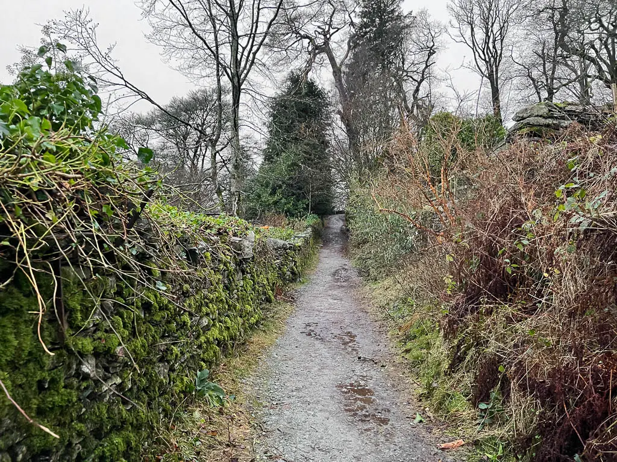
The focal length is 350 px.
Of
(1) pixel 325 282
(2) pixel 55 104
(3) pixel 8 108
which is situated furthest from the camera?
(1) pixel 325 282

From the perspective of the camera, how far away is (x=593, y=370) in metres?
2.44

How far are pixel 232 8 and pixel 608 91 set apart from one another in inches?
448

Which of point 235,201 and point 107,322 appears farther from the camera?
point 235,201

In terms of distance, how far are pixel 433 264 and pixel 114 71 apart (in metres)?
9.54

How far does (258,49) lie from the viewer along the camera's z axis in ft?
38.2

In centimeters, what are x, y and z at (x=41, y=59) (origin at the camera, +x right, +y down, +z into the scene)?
(-188, -121, 246)

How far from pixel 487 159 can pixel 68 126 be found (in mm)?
5002

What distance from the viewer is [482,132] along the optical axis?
23.4ft

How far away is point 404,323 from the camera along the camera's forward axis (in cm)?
649

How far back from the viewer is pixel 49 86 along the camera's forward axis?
2285 millimetres

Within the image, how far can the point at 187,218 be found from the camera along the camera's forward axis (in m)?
4.58

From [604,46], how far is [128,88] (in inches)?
606

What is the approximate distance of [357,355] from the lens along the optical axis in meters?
5.82

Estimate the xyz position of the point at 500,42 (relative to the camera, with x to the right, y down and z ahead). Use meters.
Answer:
(10.36, -10.20, 18.80)

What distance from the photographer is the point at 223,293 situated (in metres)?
5.07

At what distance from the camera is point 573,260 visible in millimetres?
2766

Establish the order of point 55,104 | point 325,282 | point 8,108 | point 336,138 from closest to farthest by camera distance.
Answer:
point 8,108 < point 55,104 < point 325,282 < point 336,138

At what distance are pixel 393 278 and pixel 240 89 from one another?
814cm

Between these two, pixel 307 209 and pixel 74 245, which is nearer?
pixel 74 245

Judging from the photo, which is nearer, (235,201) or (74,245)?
(74,245)

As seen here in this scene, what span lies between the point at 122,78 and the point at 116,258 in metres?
9.25

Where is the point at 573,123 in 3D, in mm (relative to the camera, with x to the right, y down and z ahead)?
(3141, -1280, 4121)
